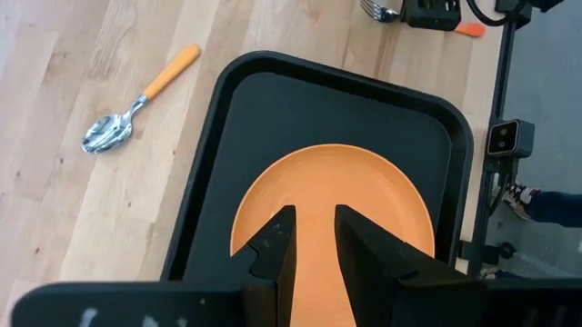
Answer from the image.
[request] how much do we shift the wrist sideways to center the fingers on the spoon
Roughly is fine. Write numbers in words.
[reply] Left by twenty-four centimetres.
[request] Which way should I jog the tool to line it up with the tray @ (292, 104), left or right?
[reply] Left.
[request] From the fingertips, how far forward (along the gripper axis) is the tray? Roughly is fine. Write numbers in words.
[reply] Thirty-one centimetres.
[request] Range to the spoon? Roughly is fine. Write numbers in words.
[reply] Thirty-six centimetres.
